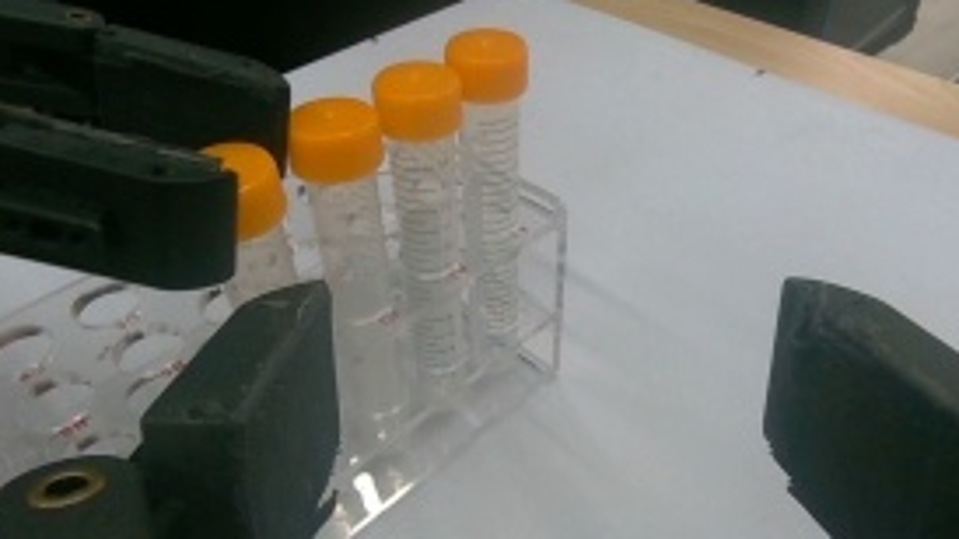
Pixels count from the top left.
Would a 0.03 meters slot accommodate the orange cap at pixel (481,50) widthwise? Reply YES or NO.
YES
